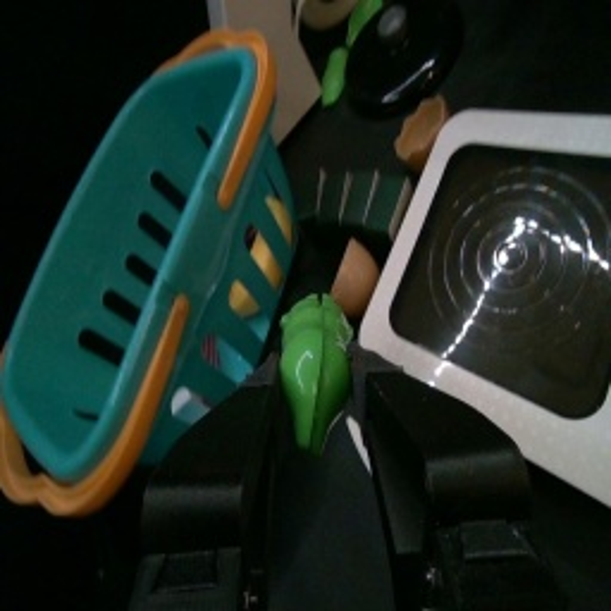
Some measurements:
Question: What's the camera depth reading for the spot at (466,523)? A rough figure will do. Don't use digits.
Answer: seven centimetres

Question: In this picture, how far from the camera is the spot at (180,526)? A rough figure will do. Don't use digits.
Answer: seven centimetres

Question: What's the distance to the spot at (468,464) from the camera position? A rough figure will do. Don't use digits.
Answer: seven centimetres

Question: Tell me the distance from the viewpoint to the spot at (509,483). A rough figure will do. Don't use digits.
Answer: seven centimetres

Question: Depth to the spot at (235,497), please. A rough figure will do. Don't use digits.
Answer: seven centimetres

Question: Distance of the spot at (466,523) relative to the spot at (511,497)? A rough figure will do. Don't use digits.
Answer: one centimetre

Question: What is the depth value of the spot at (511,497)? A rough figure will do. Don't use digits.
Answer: seven centimetres

